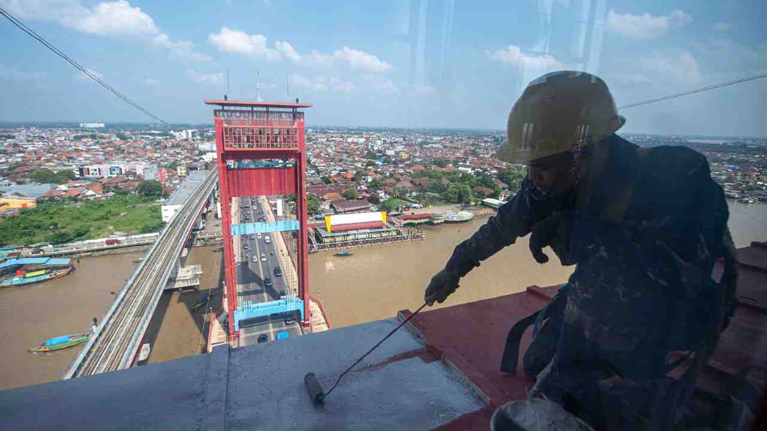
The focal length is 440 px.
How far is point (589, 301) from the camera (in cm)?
95.5
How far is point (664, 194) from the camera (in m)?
0.87
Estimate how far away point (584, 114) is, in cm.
101.0
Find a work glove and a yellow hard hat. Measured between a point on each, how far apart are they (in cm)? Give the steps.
Work glove: at (550, 235), depth: about 121.2 cm
Yellow hard hat: at (559, 117), depth: about 101.1 cm
Gap across the image: about 28.8 cm
Depth gap = 121.2 - 101.1 = 20.1 cm
Straight-line distance = sqrt(gap across the image^2 + depth gap^2) = sqrt(28.8^2 + 20.1^2) = 35.1 cm
